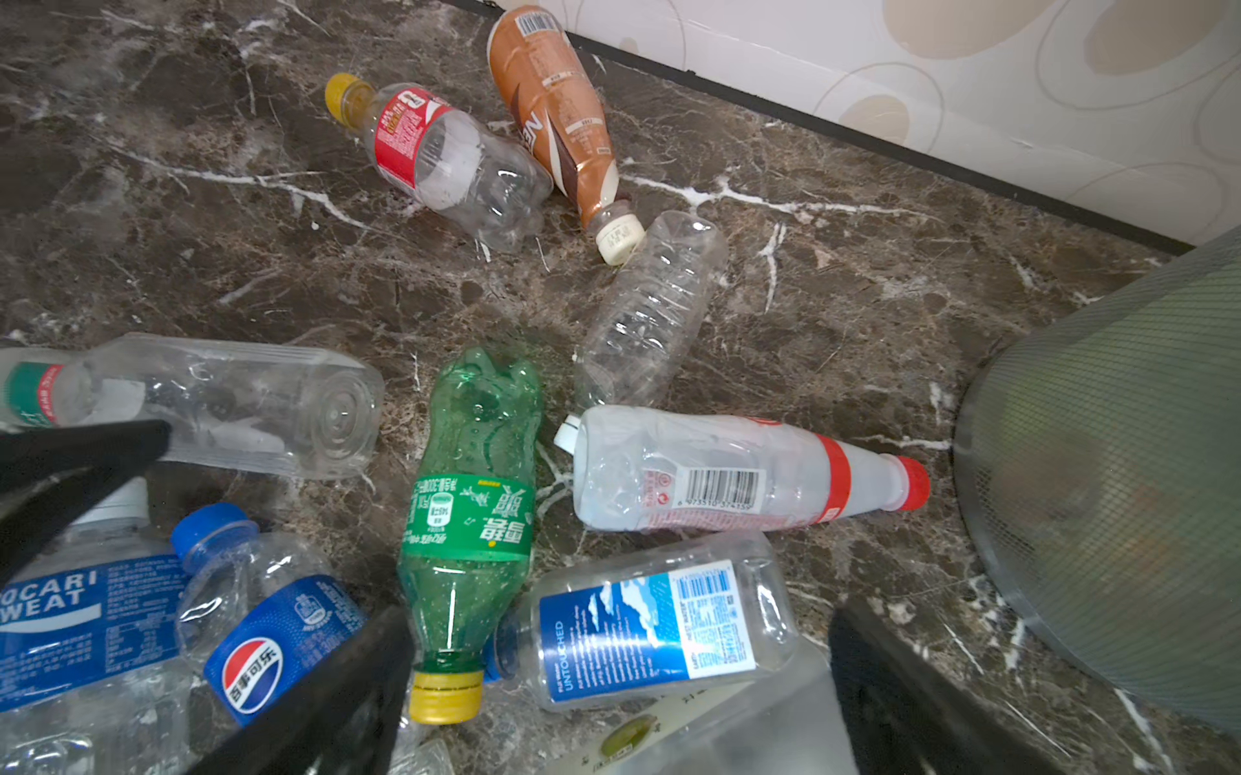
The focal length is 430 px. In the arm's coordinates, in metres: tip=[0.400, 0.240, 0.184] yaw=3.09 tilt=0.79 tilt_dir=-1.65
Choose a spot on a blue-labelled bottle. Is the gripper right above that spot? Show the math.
Blue-labelled bottle: pixel (646, 630)
Spot straight below the gripper: (607, 584)
Gap right in the image ≈ 0.017 m
Gap up in the image ≈ -0.017 m
Image right, in the arm's axes = (cos(yaw), sin(yaw)) = (cos(3.09), sin(3.09)) = (-0.999, 0.052)
Image up, in the arm's axes = (-sin(yaw), cos(yaw)) = (-0.052, -0.999)
Move = gap right · image right + gap up · image up = 0.017 · (-0.999, 0.052) + (-0.017) · (-0.052, -0.999) = (-0.016, 0.018) m
Target = tip + move = (0.400, 0.240) + (-0.016, 0.018) = (0.384, 0.258) m
Length of the move = √((-0.016)² + 0.018²) = 0.024 m
Lined up (within 0.02 m)? 0.024 ≥ 0.02, so no
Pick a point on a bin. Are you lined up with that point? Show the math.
Bin: pixel (1108, 468)
Spot straight below the gripper: (607, 584)
Gap right in the image ≈ 0.233 m
Gap up in the image ≈ 0.046 m
Image right, in the arm's axes = (cos(yaw), sin(yaw)) = (cos(3.09), sin(3.09)) = (-0.999, 0.052)
Image up, in the arm's axes = (-sin(yaw), cos(yaw)) = (-0.052, -0.999)
Move = gap right · image right + gap up · image up = 0.233 · (-0.999, 0.052) + 0.046 · (-0.052, -0.999) = (-0.235, -0.034) m
Target = tip + move = (0.400, 0.240) + (-0.235, -0.034) = (0.165, 0.206) m
Length of the move = √((-0.235)² + (-0.034)²) = 0.237 m
Lined up (within 0.02 m)? 0.237 ≥ 0.02, so no
